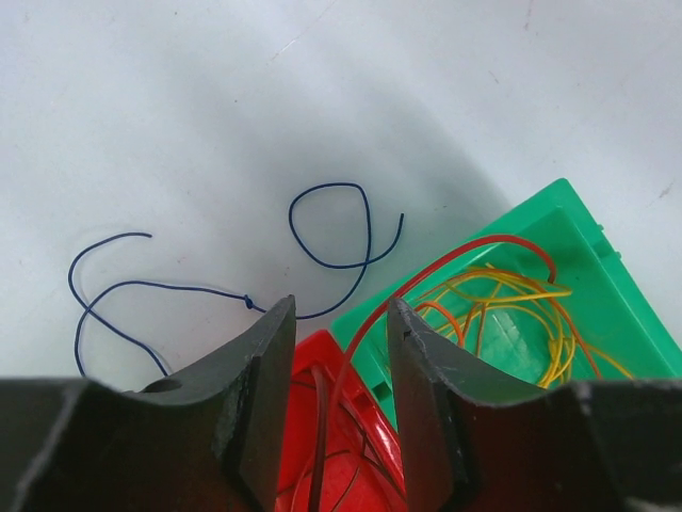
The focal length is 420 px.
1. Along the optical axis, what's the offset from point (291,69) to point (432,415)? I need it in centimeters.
-18.4 centimetres
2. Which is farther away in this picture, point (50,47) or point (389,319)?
point (50,47)
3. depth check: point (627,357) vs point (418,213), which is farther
point (418,213)
